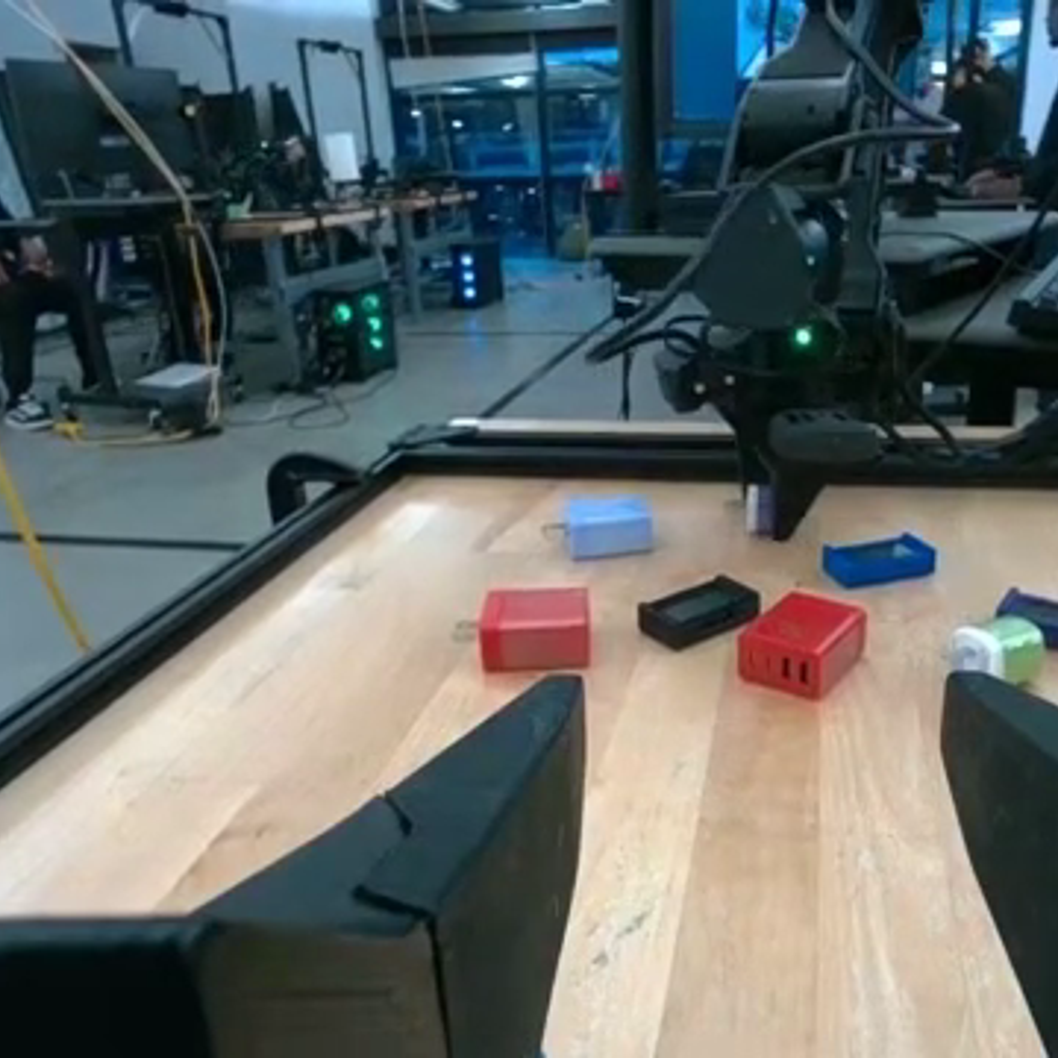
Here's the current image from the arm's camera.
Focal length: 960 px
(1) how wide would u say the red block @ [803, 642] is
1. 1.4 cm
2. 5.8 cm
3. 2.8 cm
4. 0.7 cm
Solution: 2
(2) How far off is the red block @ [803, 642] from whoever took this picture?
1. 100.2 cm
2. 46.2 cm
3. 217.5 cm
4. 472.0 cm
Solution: 2
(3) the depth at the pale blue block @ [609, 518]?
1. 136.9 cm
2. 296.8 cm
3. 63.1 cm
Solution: 3
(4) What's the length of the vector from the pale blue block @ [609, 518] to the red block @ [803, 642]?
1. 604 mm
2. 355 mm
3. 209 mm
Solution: 3
